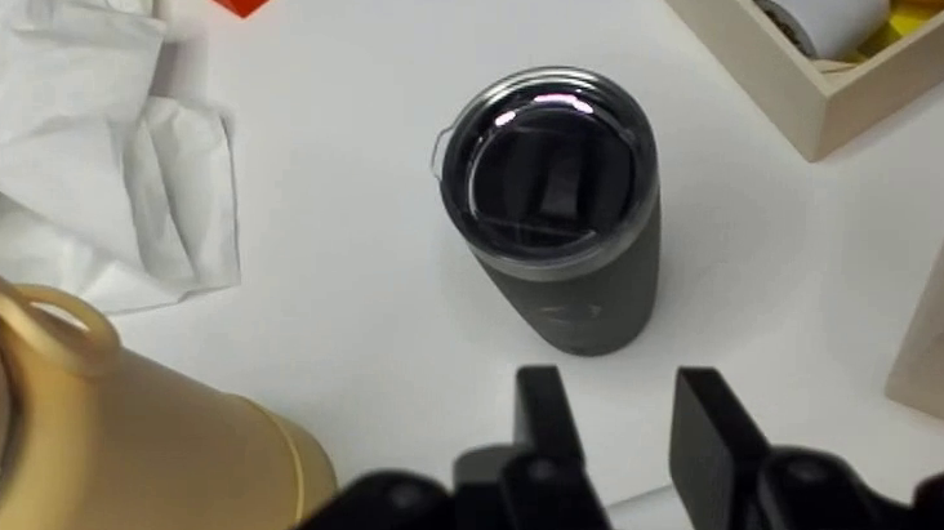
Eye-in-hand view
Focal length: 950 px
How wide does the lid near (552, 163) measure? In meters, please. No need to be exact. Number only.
0.07
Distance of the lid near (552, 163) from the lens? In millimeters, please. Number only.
315
